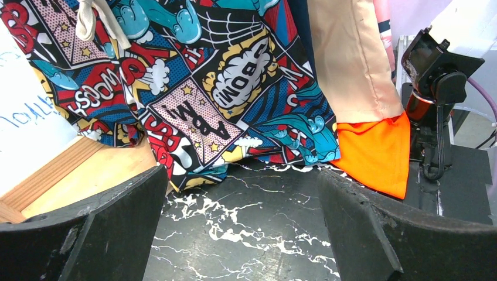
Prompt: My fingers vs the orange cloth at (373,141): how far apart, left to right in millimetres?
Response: 218 millimeters right

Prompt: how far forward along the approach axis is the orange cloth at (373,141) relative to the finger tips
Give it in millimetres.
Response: 188 millimeters

